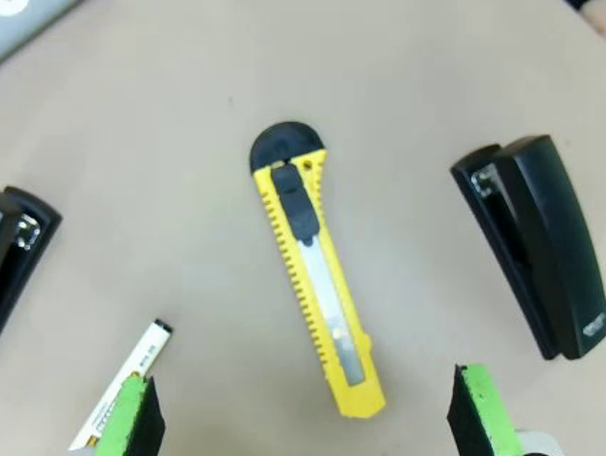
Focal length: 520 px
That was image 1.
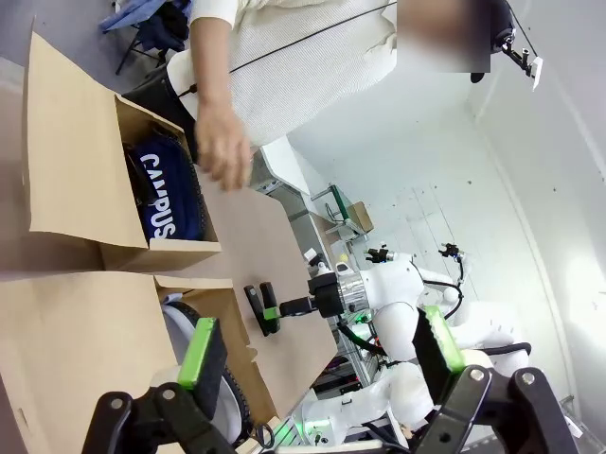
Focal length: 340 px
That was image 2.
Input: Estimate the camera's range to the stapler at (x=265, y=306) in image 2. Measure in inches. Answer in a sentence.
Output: That's 29.3 inches.
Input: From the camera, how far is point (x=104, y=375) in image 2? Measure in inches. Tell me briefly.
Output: Depth: 10.1 inches.
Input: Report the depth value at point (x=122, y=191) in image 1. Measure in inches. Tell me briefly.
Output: 9.4 inches or so.
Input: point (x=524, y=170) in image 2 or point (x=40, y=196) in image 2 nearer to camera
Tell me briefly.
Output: Point (x=40, y=196) in image 2.
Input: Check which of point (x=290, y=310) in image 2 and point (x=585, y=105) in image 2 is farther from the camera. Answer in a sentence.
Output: Point (x=585, y=105) in image 2 is the farther one.
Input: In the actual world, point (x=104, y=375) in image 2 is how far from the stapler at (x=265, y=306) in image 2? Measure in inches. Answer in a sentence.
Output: It's about 19.6 inches.
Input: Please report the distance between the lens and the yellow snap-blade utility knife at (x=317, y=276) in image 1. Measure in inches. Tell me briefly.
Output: Estimated at 9.5 inches.
